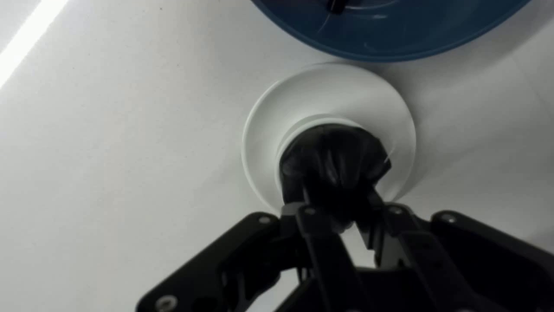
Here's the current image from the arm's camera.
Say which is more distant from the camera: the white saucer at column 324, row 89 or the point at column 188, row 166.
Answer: The point at column 188, row 166
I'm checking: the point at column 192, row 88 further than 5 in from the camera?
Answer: Yes
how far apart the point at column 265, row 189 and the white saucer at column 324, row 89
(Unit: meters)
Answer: 0.082 m
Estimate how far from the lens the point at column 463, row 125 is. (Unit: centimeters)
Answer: 22.8 cm
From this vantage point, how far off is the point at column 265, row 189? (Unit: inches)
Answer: 9.1 in
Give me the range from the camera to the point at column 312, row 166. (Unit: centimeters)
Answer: 15.3 cm
